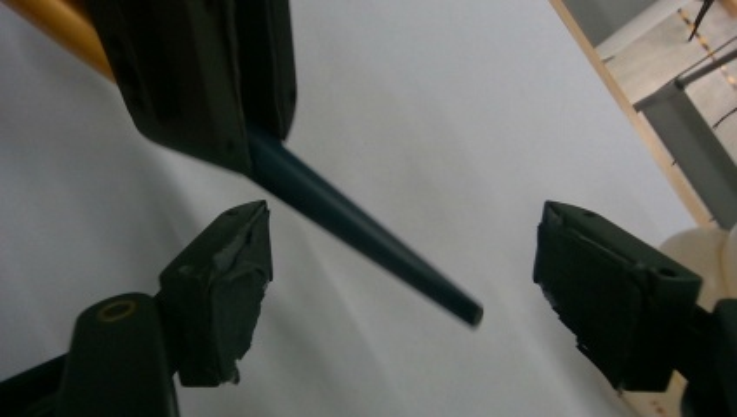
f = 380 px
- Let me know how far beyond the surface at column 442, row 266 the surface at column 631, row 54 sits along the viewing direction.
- 210.8 cm
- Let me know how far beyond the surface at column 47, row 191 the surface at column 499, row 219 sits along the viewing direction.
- 9.5 cm
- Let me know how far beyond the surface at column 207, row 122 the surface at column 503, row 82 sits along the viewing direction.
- 19.9 cm
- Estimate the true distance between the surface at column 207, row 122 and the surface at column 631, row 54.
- 290.7 cm
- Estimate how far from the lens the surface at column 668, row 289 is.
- 6.2 cm
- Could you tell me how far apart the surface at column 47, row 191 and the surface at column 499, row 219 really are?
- 19.8 cm
